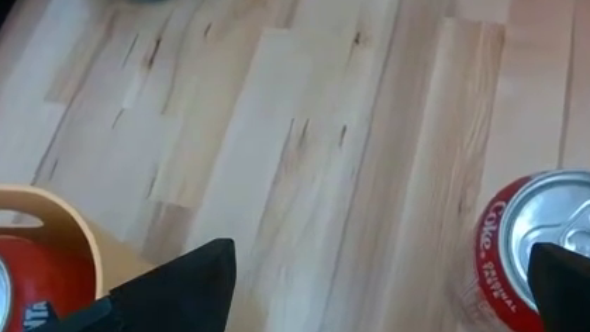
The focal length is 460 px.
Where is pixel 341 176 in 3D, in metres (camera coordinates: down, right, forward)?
(0.007, 0.031, 0.300)

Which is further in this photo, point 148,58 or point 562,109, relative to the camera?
point 148,58

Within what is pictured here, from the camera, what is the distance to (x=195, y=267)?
0.290 ft

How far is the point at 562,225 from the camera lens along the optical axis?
14.4cm

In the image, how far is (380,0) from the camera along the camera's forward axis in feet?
1.138

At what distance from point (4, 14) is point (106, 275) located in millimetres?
342

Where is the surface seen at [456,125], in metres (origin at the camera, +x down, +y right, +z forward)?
(-0.027, 0.108, 0.295)

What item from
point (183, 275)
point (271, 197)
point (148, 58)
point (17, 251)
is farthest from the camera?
point (148, 58)

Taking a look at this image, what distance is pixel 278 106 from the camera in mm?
331

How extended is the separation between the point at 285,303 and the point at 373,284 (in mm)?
56

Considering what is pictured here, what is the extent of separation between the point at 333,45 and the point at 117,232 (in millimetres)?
201

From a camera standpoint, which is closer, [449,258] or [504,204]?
[504,204]

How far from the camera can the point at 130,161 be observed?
341 millimetres

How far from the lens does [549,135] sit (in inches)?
10.95

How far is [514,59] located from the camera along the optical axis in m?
0.304

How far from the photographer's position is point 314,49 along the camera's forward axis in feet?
1.124

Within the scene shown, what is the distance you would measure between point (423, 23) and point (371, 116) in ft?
0.277
